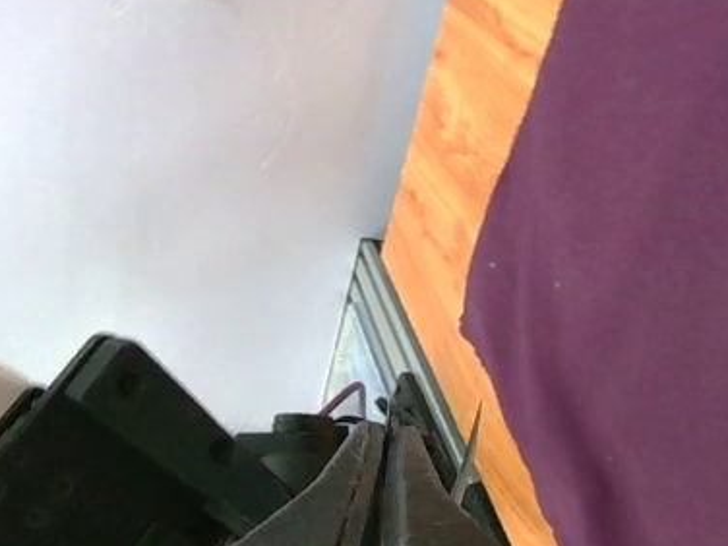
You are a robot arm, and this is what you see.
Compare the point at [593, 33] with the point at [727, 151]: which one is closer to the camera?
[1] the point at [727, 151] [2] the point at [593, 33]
1
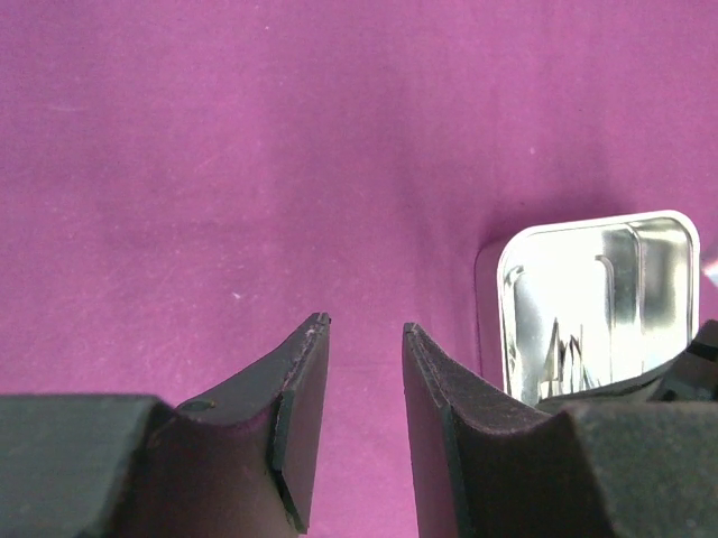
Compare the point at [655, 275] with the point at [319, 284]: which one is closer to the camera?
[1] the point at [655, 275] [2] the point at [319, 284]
2
